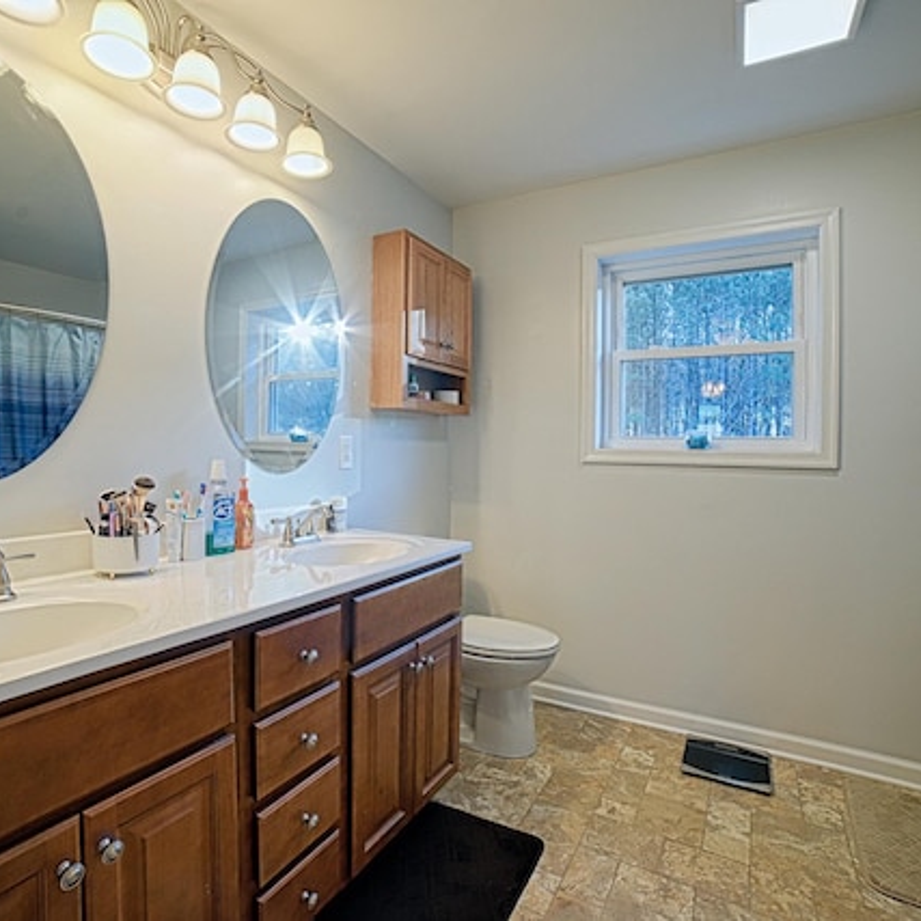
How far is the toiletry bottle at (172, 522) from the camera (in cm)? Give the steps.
Opposite edges: (174, 490), (171, 562)
True span ≈ 18.6 cm
Span in the image = √((174 − 171)² + (562 − 490)²) = 72 px
Focal length ≈ 580 px
Distance = focal length × true span ÷ span in the image = 580 × 18.6 ÷ 72 = 149.8 cm
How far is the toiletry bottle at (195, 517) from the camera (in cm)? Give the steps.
Opposite edges: (201, 483), (197, 559)
True span ≈ 19.8 cm
Span in the image = √((201 − 197)² + (559 − 483)²) = 76 px
Distance = focal length × true span ÷ span in the image = 580 × 19.8 ÷ 76 = 151.1 cm
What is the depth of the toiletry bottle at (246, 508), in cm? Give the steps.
Opposite edges: (245, 476), (245, 550)
True span ≈ 21.5 cm
Span in the image = 550 − 476 = 74 px
Distance = focal length × true span ÷ span in the image = 580 × 21.5 ÷ 74 = 168.5 cm
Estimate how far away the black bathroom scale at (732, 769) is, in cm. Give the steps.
Opposite edges: (682, 753), (773, 775)
True span ≈ 34.3 cm
Span in the image = √((773 − 682)² + (775 − 753)²) = 94 px
Distance = focal length × true span ÷ span in the image = 580 × 34.3 ÷ 94 = 211.6 cm
